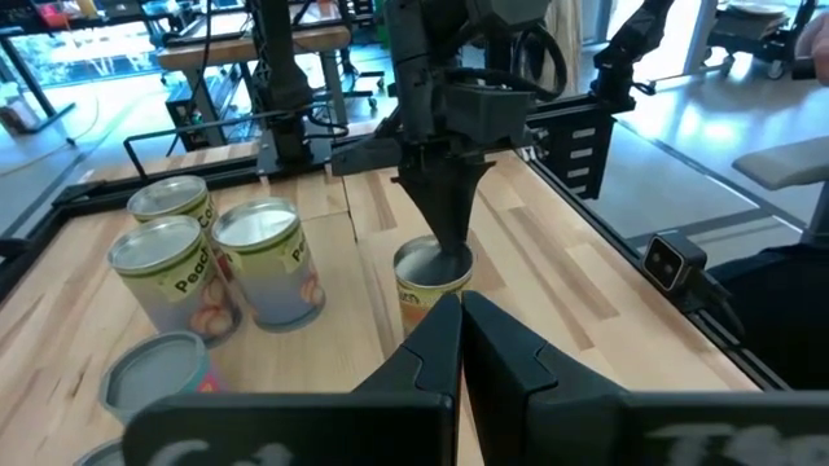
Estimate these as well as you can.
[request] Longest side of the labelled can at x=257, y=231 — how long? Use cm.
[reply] approx. 11.6 centimeters
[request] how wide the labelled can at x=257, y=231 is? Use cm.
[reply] approx. 6.0 centimeters
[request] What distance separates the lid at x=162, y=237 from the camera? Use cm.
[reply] approx. 32.9 centimeters
